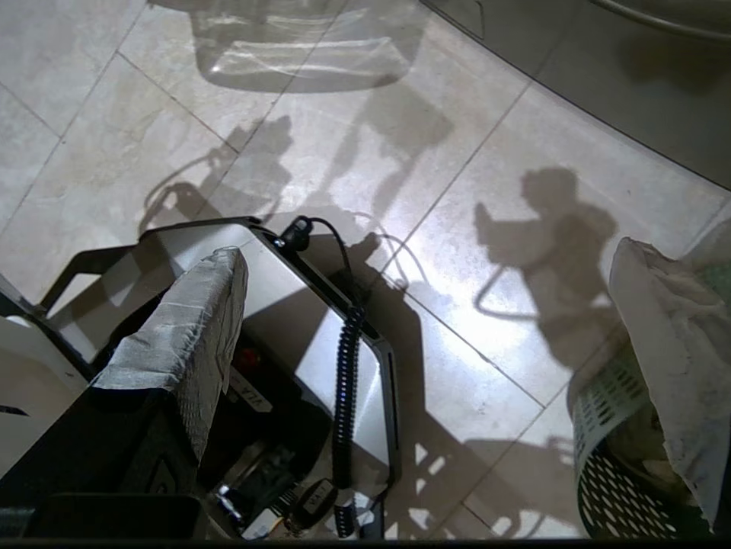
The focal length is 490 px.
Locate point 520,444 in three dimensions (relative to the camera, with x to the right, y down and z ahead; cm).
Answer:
(24.5, 26.8, 76.2)

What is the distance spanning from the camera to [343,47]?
84.2 cm

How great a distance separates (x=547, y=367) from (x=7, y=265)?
108.0cm

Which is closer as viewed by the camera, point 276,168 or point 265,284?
point 265,284

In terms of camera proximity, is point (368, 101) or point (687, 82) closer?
point (687, 82)

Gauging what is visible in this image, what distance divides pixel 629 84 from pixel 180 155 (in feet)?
2.47

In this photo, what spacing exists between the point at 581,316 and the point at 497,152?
28.8cm

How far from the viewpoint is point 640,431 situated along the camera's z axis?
0.71 m

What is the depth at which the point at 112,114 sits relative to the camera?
3.211 feet

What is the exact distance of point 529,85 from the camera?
2.491ft

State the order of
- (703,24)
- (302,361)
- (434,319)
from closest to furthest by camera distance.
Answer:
1. (703,24)
2. (302,361)
3. (434,319)

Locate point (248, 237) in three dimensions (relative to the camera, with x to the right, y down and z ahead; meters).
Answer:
(-0.141, -0.045, 0.600)

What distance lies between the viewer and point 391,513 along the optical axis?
2.670 ft

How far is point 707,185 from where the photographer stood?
69.3 centimetres

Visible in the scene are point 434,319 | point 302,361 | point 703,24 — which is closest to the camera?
point 703,24

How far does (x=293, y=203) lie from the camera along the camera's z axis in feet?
2.84

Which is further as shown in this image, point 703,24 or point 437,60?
point 437,60

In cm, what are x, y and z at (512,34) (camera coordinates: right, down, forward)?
(20.0, -32.6, 65.5)

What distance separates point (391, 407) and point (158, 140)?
0.70 metres

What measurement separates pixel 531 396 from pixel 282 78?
2.241ft

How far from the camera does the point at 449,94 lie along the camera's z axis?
2.600 feet

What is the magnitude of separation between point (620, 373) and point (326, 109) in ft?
2.02

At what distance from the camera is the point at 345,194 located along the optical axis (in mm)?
839
